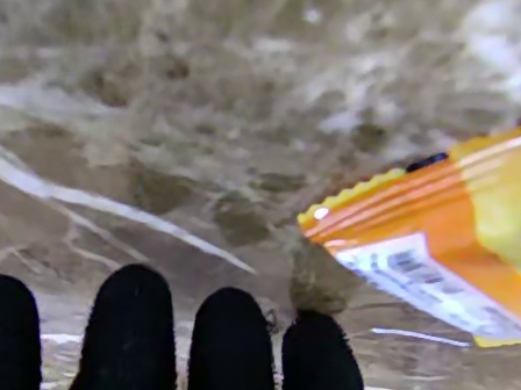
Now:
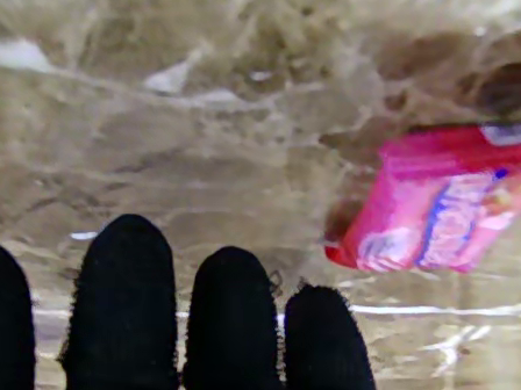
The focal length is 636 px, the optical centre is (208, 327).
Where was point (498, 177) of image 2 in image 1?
moved
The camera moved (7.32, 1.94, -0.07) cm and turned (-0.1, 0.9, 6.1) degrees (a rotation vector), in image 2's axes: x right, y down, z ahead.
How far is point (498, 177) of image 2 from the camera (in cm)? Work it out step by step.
Match in image 1: it moved, so can't triangulate
Estimated depth ≈ 11.2 cm
